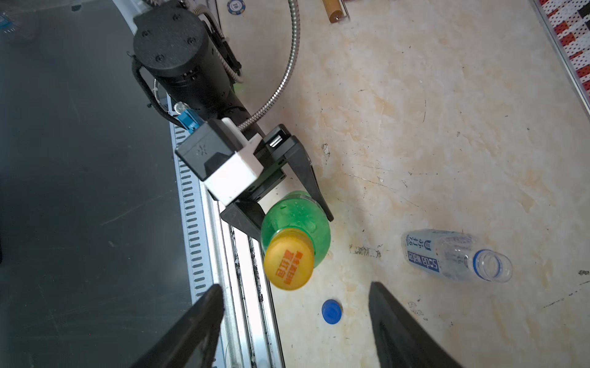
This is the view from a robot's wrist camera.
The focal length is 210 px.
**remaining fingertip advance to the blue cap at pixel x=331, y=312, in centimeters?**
The blue cap at pixel x=331, y=312: 15.5cm.

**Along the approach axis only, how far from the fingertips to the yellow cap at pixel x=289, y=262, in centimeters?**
Still 3.8cm.

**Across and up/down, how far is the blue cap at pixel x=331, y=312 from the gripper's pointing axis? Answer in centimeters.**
It's 5.5cm right and 24.9cm down in the gripper's frame.

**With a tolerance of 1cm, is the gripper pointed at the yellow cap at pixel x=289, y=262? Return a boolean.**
False

